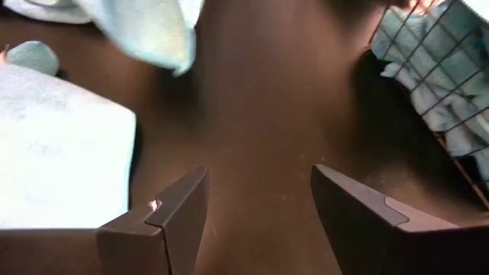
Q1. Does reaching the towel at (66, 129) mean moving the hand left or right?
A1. left

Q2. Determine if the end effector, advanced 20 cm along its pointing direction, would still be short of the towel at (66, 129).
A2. no

